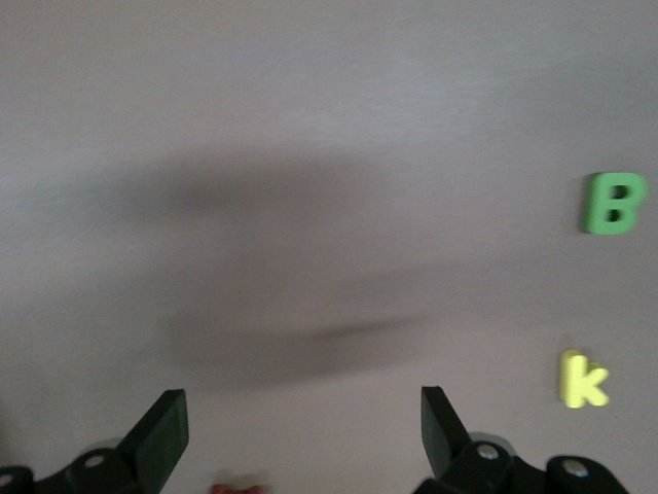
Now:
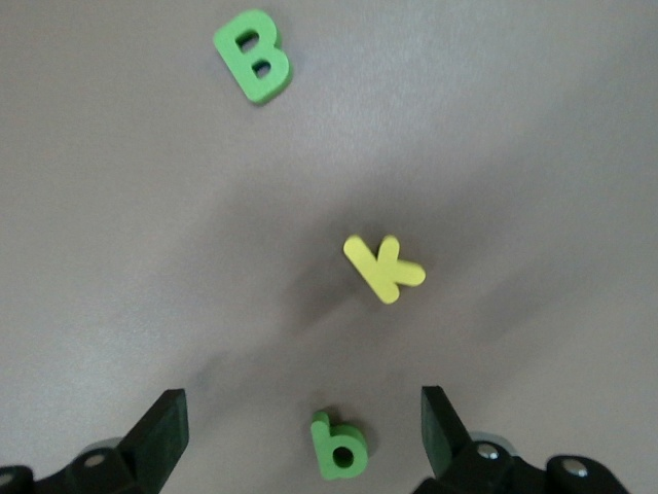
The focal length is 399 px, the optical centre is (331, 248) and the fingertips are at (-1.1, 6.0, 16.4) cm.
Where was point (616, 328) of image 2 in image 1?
out of view
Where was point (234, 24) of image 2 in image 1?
[618, 177]
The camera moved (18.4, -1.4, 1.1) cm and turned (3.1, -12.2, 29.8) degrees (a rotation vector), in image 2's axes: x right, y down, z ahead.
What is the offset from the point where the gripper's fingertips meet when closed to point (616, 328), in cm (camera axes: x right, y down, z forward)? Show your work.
Same point in image 1: out of view, so can't triangulate
Depth by eye ≈ 17.5 cm
Right of the camera ≈ 12.7 cm
Down from the camera ≈ 3.6 cm
Offset = (right, down, depth) - fingertips = (12.7, 3.6, 17.5) - (-1.1, 6.0, 16.4) = (13.8, -2.4, 1.1) cm
Would the fingertips close on that exact spot? no
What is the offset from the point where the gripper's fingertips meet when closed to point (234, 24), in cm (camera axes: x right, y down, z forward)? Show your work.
Same point in image 1: (618, 177)
Lens distortion: small
Corrected for the turn = (618, 177) rotated by (-3.1, 12.2, -29.8) degrees = (673, 9)
Parallax in x = 673 - 234 = 439 px
Pixels from centre = 673 - 331 = 342 px
Depth = (focal length × move right - pixels from centre × move ahead) / parallax = (399 × 18.4 - 342 × 1.1) / 439 = (7341.6 - 376.2) / 439 = 6965.4 / 439 = 15.9 cm
Right of the camera = (x - centre x) × depth / focal length = (234 - 331) × 15.9 / 399 = -3.9 cm
Down from the camera = (y - centre y) × depth / focal length = (24 - 248) × 15.9 / 399 = -8.9 cm
Offset = (right, down, depth) - fingertips = (-3.9, -8.9, 15.9) - (-1.1, 6.0, 16.4) = (-2.8, -14.9, -0.5) cm
Would the fingertips close on that exact spot? no
